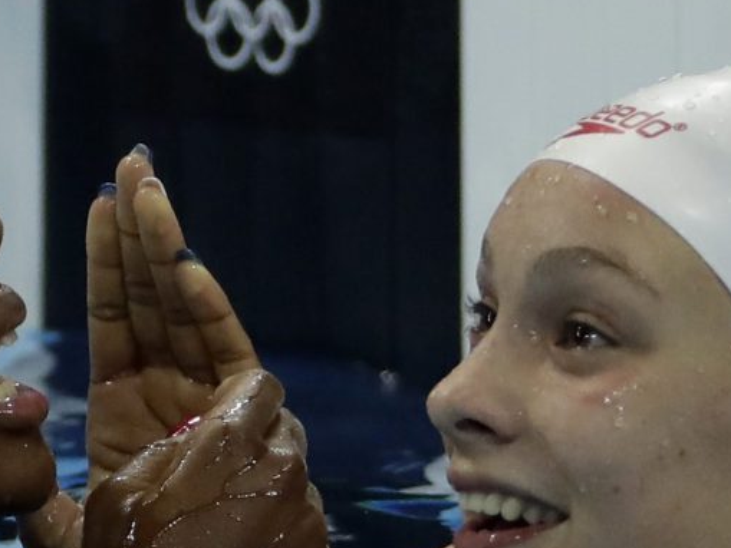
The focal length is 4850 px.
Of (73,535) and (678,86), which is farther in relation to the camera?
(73,535)

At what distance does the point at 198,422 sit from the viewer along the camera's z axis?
6.29 m

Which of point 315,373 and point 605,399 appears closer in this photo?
point 605,399

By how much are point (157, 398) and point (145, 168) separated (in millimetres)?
446

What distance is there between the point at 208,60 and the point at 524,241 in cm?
1312

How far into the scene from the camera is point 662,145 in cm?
531

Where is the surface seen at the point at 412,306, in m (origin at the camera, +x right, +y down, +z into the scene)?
(0.18, 0.13, 18.98)

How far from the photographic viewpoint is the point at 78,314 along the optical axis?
17801 mm

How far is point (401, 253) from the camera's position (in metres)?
19.0

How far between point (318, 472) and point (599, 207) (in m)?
9.61

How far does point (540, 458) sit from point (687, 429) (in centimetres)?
16

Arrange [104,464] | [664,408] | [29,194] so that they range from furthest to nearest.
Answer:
[29,194] → [104,464] → [664,408]

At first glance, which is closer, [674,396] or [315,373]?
[674,396]

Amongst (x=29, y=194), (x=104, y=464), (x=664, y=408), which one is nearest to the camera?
(x=664, y=408)

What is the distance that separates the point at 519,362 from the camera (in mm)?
5158

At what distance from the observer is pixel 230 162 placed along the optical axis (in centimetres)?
1838

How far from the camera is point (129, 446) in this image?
6961 millimetres

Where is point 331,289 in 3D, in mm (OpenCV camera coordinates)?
(-133, 58, 18761)

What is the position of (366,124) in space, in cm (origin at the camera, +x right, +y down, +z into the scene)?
(1, -59, 1898)

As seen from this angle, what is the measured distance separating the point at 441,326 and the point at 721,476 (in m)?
13.9

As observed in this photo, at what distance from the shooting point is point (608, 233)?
5.17 metres

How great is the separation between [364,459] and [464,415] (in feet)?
33.3

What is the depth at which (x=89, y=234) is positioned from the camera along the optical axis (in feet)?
22.3
